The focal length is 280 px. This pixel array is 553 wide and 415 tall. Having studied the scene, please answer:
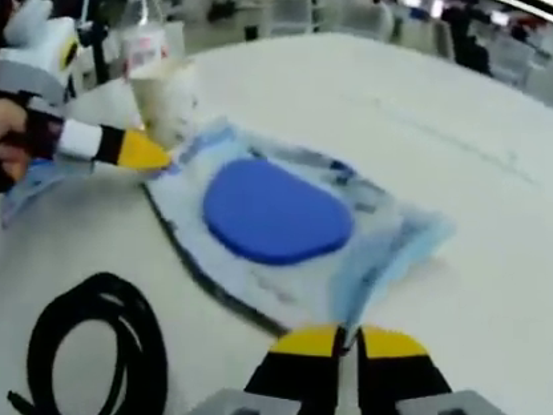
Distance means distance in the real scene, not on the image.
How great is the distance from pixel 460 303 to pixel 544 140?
0.406 meters

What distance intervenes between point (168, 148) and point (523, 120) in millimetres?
565

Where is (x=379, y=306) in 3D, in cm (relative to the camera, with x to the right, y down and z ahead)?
(5.3, 5.4, 13.7)

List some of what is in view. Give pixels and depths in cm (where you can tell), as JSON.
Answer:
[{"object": "white table", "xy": [544, 277], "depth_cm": 13.0}, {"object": "coiled black cable", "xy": [92, 370]}, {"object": "cup", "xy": [165, 97], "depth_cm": 21.2}, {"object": "blue-and-white wipes packet", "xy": [291, 224], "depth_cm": 16.9}]

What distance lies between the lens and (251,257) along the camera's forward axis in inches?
6.16

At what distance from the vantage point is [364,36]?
88.87 inches

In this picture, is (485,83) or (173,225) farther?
(485,83)

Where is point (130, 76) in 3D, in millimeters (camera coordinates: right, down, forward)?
(-138, -112, 210)

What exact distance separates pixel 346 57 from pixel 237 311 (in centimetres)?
60.0

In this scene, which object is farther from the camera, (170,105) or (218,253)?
(170,105)

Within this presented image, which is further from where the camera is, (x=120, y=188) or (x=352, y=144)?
(x=352, y=144)

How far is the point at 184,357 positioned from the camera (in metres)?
0.122

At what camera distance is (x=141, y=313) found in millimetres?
134

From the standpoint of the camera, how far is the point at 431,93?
398 mm

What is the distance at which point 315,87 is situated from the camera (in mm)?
389

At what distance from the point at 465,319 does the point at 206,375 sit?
5.52 inches

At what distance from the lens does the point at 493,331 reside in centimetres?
11.2

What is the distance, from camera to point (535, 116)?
38.2 centimetres
